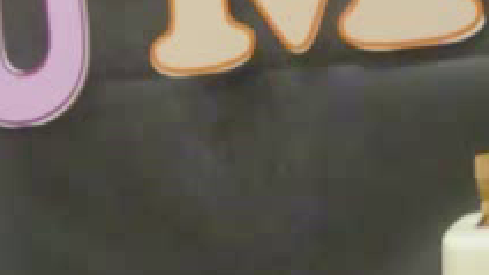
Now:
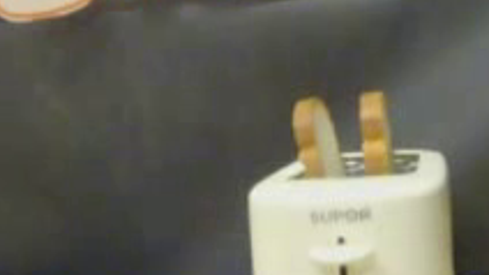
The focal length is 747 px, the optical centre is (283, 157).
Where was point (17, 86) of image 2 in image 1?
[169, 141]
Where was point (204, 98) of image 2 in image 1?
[360, 156]
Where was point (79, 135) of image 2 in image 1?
[235, 188]
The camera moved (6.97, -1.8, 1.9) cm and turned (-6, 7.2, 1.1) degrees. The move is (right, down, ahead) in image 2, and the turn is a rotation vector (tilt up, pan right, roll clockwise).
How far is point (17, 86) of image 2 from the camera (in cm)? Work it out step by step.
Same point in image 1: (169, 141)
Lens distortion: too large to triangulate
Estimated depth ≈ 82.5 cm
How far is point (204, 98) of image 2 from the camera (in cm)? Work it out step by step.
Same point in image 1: (360, 156)
Lens distortion: too large to triangulate
Estimated depth ≈ 79.9 cm
